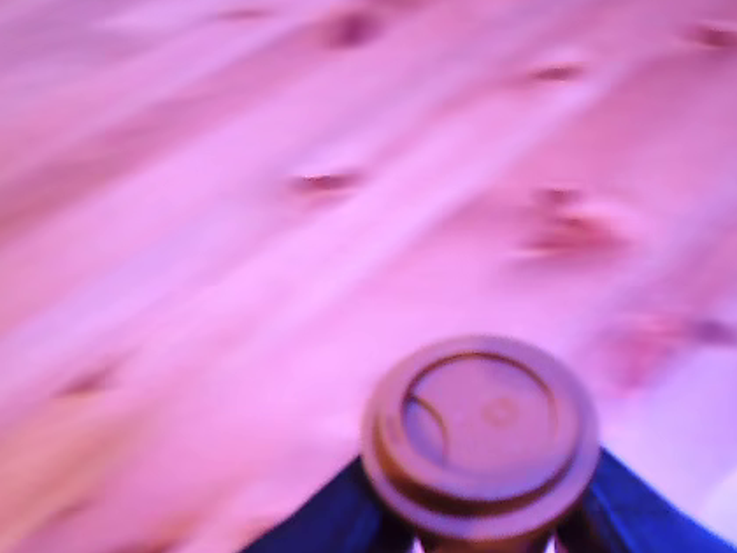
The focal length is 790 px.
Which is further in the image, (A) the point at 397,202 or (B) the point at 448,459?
(A) the point at 397,202

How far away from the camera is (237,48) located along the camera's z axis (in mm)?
500

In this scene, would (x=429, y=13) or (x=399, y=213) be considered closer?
(x=399, y=213)

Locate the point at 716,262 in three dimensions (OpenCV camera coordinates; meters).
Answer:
(0.169, -0.007, 0.371)

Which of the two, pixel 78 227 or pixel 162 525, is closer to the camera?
pixel 162 525

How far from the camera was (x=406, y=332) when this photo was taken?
0.362 meters

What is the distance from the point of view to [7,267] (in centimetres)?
40.2

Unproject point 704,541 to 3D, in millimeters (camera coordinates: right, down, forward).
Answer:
(36, 29, 83)

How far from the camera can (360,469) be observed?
107 mm

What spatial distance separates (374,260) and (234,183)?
3.66 inches

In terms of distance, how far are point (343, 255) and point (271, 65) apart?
0.517 feet

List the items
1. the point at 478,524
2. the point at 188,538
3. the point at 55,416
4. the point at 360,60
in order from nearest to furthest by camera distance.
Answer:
the point at 478,524 → the point at 188,538 → the point at 55,416 → the point at 360,60

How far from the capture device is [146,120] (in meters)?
0.463

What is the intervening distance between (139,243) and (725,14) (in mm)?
383

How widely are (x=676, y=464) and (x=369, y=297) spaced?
0.154 metres

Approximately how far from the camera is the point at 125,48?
19.92 inches

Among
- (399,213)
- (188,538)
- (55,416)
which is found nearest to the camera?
(188,538)

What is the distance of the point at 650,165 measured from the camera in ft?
1.357

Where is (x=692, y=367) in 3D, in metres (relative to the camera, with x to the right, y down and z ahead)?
(0.142, 0.040, 0.338)

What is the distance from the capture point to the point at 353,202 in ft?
1.357

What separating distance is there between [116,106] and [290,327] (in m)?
0.193

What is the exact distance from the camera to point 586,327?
35.5cm

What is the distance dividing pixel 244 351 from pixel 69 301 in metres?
0.090
